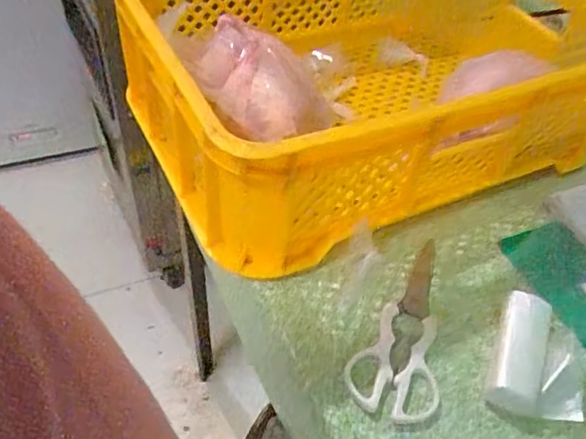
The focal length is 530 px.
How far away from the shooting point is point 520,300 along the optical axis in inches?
19.19

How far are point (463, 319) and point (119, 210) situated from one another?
104.6 centimetres

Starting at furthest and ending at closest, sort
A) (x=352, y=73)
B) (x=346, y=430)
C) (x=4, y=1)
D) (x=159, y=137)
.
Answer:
1. (x=4, y=1)
2. (x=352, y=73)
3. (x=159, y=137)
4. (x=346, y=430)

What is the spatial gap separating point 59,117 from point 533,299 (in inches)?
45.45

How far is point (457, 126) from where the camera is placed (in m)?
0.463

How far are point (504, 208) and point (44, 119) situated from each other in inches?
44.01

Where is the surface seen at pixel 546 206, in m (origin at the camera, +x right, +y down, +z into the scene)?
(0.280, -0.014, 0.580)

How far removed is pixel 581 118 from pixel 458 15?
34.7 cm

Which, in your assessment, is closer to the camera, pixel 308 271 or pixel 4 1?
pixel 308 271

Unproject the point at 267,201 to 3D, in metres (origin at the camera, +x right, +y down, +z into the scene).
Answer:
(-0.021, -0.015, 0.449)

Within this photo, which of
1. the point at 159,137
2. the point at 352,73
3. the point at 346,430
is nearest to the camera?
the point at 346,430

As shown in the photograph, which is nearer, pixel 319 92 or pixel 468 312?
pixel 468 312

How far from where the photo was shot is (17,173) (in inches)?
53.23

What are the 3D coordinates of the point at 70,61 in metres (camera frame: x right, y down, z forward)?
(-0.486, -0.345, 1.182)

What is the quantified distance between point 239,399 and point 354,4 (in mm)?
866

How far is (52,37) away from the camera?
1.167 metres

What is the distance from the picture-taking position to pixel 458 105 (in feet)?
1.434

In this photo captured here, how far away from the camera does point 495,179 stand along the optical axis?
0.585 meters

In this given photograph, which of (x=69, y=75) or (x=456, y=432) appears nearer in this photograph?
(x=456, y=432)

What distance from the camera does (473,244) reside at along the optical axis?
21.42 inches

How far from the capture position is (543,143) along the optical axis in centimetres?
56.4

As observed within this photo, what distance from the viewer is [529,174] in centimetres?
59.6

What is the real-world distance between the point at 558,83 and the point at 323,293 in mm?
291
